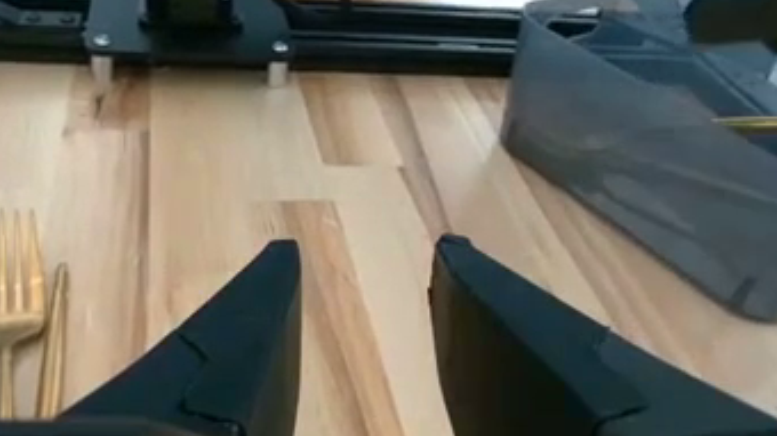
Work out how far the gold fork located at column 12, row 259 is from the camera's viewpoint. Give it in mm. Number only.
Answer: 309
how far is the hand from the grey bin located at column 753, row 204 at the finger tips
Give it in mm. Number only.
Answer: 295
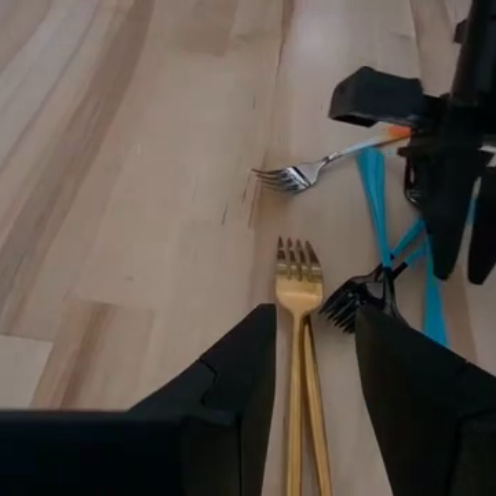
Work out how far the gold fork located at column 298, row 267 is from the camera's viewpoint. Give it in mm. Number only.
Answer: 256
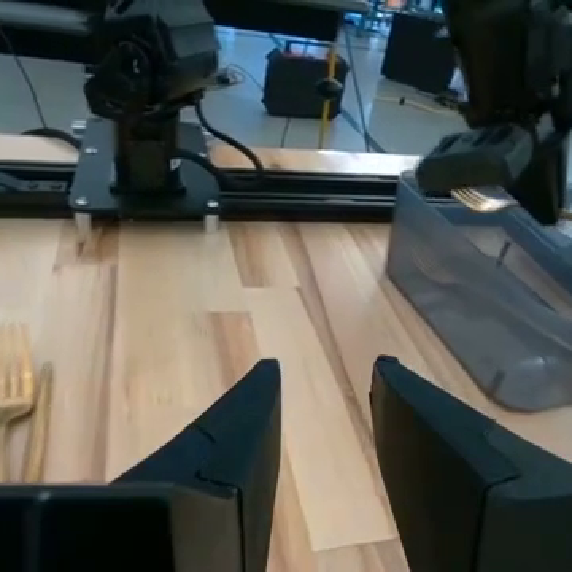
Work out how far the grey bin located at column 556, row 332 is from the camera's viewpoint. Give it in mm. Number only.
Answer: 293
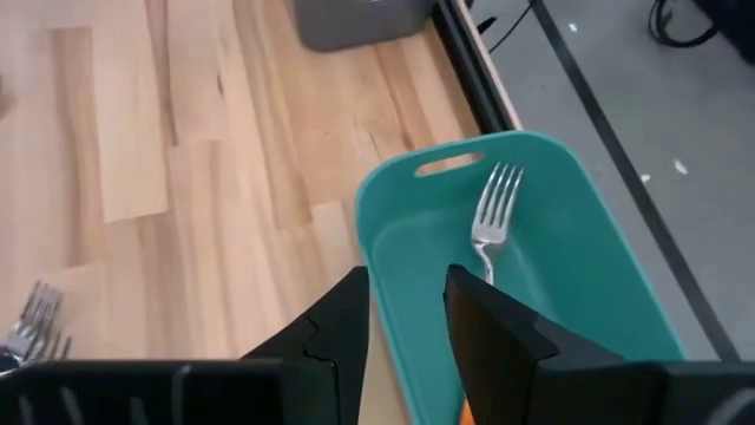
Work out how far the teal bin located at column 568, row 269 is from the camera's viewpoint. Give it in mm. Number only.
Answer: 256
